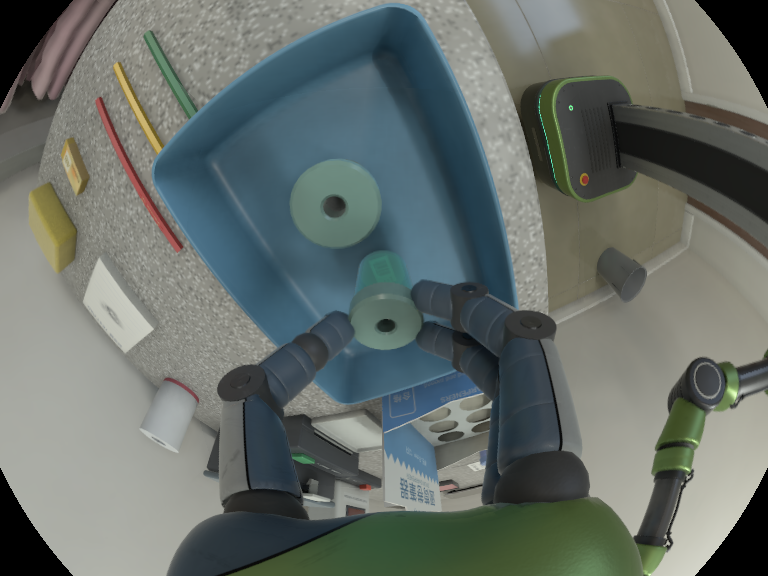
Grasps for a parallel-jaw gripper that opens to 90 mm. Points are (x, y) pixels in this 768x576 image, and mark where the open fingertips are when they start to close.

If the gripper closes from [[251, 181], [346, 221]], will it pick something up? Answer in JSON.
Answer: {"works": false, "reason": "finger_hits_object"}

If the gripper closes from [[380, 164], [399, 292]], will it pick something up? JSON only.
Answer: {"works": false, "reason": "finger_hits_object"}

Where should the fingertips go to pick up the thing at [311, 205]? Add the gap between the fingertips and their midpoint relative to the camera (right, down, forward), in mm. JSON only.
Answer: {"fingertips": [[288, 170], [393, 216]], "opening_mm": 59, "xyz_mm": [-21, -48, 120]}

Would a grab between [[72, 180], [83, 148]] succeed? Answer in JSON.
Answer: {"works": true}

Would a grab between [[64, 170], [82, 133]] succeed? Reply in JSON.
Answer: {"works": true}

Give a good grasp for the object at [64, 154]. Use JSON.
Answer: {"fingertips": [[73, 194], [83, 134]]}

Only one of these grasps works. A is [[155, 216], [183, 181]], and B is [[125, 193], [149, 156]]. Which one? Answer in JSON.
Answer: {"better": "B", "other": "off_balance"}

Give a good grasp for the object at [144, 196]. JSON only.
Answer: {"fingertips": [[125, 177], [138, 156]]}

